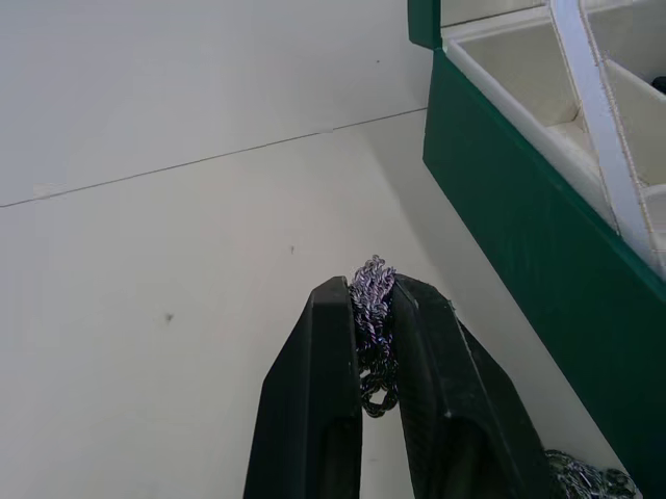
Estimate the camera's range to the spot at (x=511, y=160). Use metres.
0.138 m
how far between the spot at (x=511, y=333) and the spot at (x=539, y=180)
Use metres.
0.058 m
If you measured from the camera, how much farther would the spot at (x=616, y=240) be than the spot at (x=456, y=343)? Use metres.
0.036 m
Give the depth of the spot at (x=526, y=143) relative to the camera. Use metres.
0.131 m
